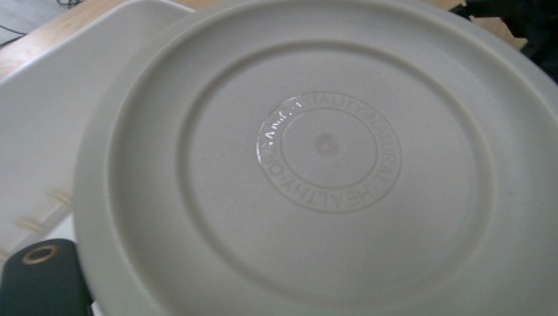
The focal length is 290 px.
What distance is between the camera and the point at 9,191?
184mm

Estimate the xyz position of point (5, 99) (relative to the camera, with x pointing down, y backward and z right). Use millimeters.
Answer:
(-34, -162, -156)

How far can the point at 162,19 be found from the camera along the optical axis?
20.0cm

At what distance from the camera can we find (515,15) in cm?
21.2

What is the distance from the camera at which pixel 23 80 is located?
6.47 inches

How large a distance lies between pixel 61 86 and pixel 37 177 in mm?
65

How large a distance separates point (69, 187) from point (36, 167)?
0.028 meters

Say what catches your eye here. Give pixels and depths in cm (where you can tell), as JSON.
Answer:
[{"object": "dish", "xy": [323, 163]}, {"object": "bin wall", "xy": [59, 99], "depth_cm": 18.3}]

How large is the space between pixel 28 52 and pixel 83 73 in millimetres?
228

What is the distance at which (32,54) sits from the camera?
329 mm

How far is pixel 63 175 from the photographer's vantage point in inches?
8.14

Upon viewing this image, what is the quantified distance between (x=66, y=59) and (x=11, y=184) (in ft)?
0.289

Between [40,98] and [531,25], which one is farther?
[531,25]

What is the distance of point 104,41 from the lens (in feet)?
0.621

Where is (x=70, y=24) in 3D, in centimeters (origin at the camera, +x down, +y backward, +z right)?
(-16.8, -35.5, -26.2)

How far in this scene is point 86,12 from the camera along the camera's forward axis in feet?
1.202
